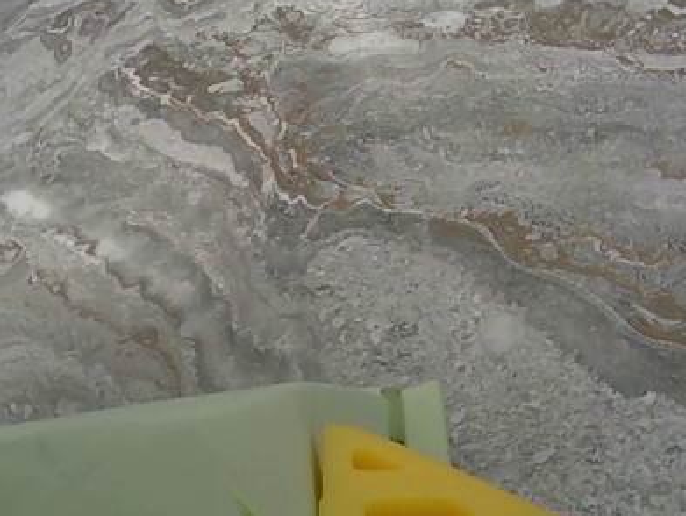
Which is further into the scene, the spot at [199, 104] or the spot at [595, 100]?
(A) the spot at [199, 104]
(B) the spot at [595, 100]

(A)

Check if the spot at [443, 148] is closer to camera than the spot at [230, 28].
(A) Yes
(B) No

(A)

Estimate the distance from the camera to the spot at [653, 488].
(A) 33.0 centimeters
(B) 16.4 centimeters
(C) 66.5 centimeters
(D) 8.1 centimeters

(B)

For my depth test, please say which of the spot at [200, 100] and the spot at [564, 41] is the farther object.
(A) the spot at [564, 41]
(B) the spot at [200, 100]

(B)

